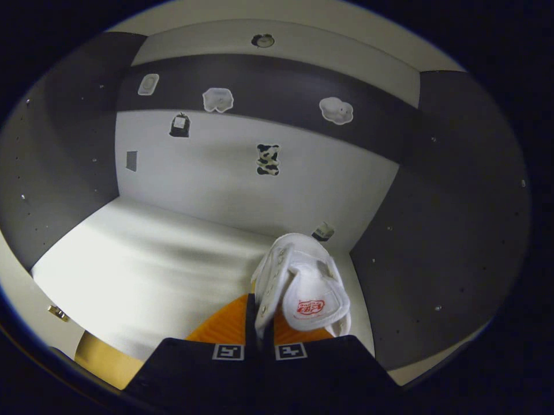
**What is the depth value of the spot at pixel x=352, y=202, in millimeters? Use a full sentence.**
In camera coordinates, the spot at pixel x=352, y=202 has a depth of 288 millimeters.

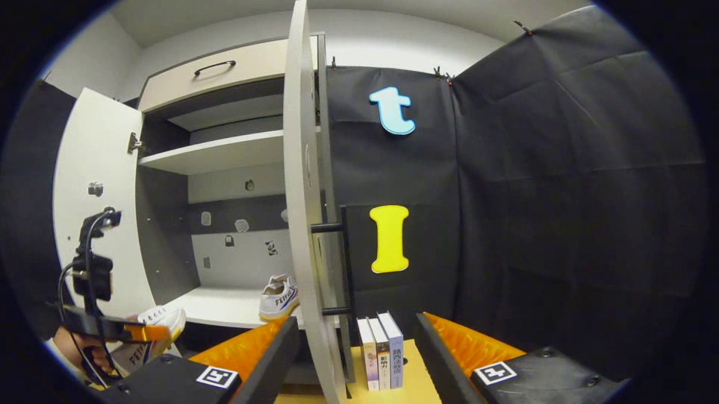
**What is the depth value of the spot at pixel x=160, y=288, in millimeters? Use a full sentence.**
In camera coordinates, the spot at pixel x=160, y=288 has a depth of 437 millimeters.

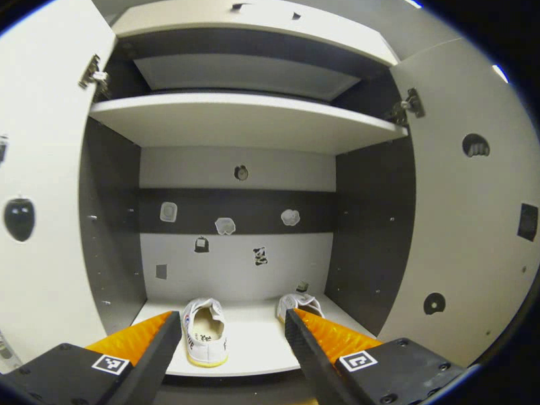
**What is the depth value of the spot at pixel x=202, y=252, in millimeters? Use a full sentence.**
In camera coordinates, the spot at pixel x=202, y=252 has a depth of 481 millimeters.

